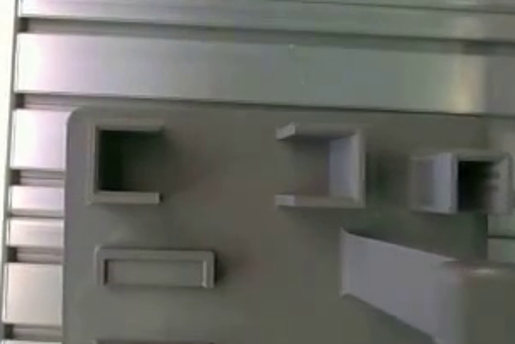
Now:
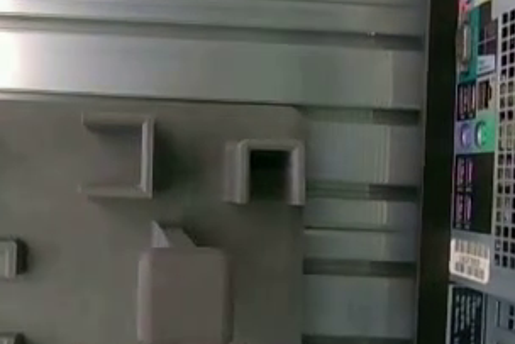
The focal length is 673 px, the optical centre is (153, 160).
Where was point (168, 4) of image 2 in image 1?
[350, 14]
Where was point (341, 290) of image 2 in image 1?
out of view
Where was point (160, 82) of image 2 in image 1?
[343, 92]
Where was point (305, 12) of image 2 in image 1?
[485, 23]
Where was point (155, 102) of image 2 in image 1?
[338, 112]
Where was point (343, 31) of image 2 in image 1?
out of view
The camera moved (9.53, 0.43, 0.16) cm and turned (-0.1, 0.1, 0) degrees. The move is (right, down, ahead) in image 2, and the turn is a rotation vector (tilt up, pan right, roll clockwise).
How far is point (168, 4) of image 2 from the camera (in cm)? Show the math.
In image 1: (350, 14)
Lens distortion: small
Without the rotation = (350, 14) rotated by (0.1, -0.1, 0) degrees = (349, 13)
Disparity in x = 349 - 168 = 181 px
Pixels from centre = 349 - 153 = 196 px
Depth = (focal length × move right - pixels from centre × move ahead) / disparity = (673 × 9.53 - 196 × 0.16) / 181 = (6413.69 - 31.36) / 181 = 6382.33 / 181 = 35.3 cm
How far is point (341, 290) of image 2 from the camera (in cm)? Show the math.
In image 1: out of view, so can't triangulate
Estimated depth ≈ 34.7 cm
